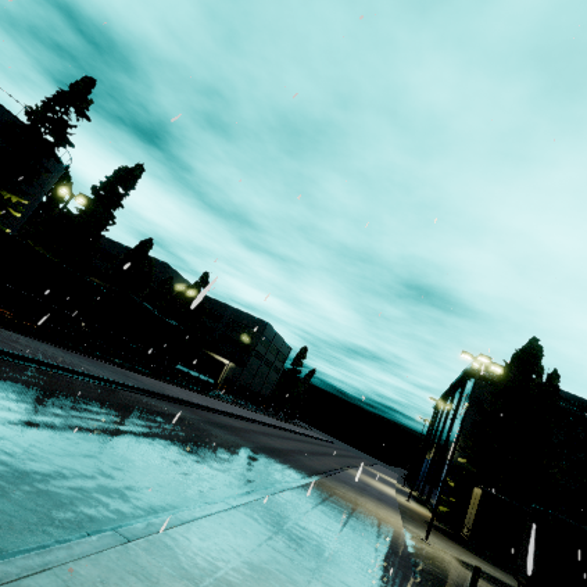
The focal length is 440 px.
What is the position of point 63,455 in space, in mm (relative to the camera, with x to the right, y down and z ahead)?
(-5031, 3490, 10822)

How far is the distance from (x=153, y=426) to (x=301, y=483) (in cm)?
728

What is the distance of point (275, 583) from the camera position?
28.2 ft

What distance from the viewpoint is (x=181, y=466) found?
49.6 ft

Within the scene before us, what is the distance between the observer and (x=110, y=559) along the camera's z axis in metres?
6.65

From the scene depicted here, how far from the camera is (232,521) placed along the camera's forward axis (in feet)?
36.1

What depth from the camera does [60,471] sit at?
387 inches

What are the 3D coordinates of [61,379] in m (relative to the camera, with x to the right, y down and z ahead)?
(-9.67, 3.45, 20.25)

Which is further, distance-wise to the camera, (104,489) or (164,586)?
(104,489)

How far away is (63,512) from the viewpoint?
8.08 meters

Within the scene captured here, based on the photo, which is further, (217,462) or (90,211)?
(90,211)

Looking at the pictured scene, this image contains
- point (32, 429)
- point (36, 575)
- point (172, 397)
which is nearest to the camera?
point (36, 575)

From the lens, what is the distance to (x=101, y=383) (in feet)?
79.7

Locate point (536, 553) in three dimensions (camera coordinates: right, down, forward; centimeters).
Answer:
(818, 852, 1537)

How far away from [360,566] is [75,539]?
795cm

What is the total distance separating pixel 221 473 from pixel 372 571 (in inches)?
254

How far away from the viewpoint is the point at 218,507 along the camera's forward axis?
1146 centimetres

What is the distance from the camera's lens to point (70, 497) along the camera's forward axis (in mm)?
8804

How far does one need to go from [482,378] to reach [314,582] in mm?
41470

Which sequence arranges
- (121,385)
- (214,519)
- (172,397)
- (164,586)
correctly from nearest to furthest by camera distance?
(164,586), (214,519), (121,385), (172,397)

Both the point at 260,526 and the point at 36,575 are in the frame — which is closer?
the point at 36,575

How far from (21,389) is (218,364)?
40.8m

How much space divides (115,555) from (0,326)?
2353cm
